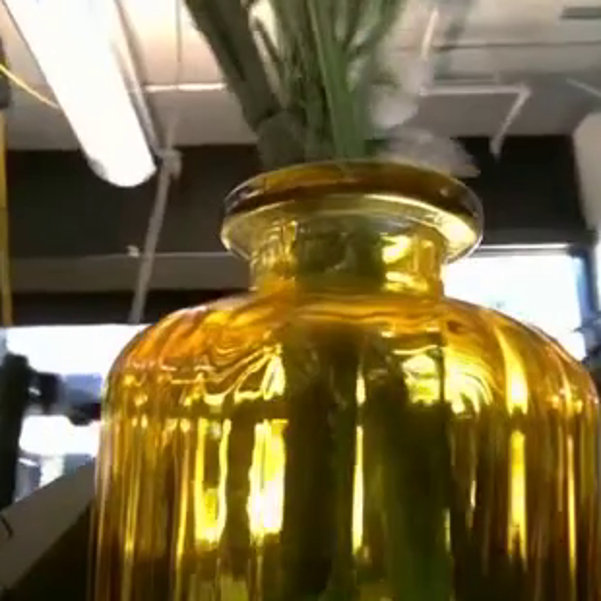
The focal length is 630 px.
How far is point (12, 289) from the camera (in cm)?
301.6
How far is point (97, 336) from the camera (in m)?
3.087
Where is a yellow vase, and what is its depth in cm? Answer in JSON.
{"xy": [347, 549], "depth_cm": 6.2}
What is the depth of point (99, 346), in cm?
308.0
